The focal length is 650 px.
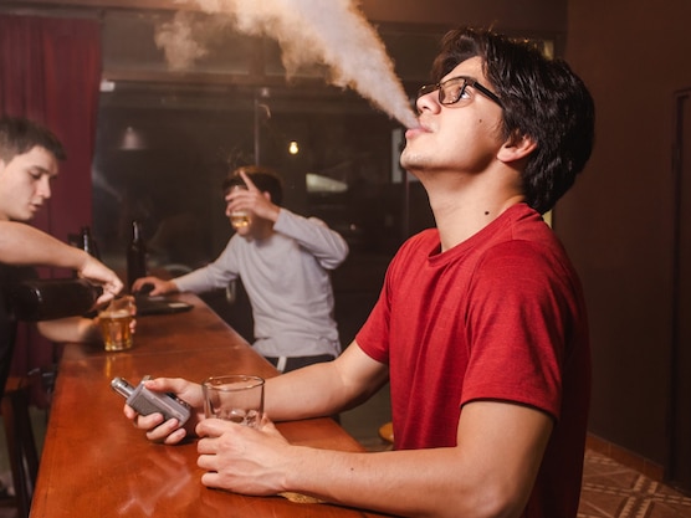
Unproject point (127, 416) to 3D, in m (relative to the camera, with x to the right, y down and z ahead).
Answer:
(-0.48, 0.35, 1.45)

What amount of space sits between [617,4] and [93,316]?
364cm

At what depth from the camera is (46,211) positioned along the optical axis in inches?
164

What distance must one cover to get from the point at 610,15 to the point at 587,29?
25 cm

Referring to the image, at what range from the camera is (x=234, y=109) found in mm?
4794

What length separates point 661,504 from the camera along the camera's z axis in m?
3.53

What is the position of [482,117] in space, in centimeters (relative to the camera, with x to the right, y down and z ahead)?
(31, -32, 148)

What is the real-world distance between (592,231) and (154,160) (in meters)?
3.15

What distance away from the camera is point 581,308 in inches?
47.9

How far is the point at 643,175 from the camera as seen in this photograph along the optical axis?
396 cm

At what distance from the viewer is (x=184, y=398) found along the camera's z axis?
144cm

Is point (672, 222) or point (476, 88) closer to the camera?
point (476, 88)

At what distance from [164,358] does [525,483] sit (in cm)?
141

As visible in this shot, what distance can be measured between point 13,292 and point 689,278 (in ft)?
11.0

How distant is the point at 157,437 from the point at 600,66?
3988mm

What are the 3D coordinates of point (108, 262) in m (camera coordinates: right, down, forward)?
(-1.69, 0.03, 4.65)

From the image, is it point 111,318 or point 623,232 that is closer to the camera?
point 111,318

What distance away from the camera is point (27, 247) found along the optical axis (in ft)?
7.30

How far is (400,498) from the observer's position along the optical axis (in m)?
1.02

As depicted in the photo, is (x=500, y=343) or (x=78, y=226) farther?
(x=78, y=226)

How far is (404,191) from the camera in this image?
5.28 metres

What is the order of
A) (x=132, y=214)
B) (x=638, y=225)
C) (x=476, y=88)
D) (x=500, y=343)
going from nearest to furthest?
(x=500, y=343) → (x=476, y=88) → (x=638, y=225) → (x=132, y=214)

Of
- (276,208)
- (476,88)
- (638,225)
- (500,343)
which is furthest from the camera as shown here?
(638,225)
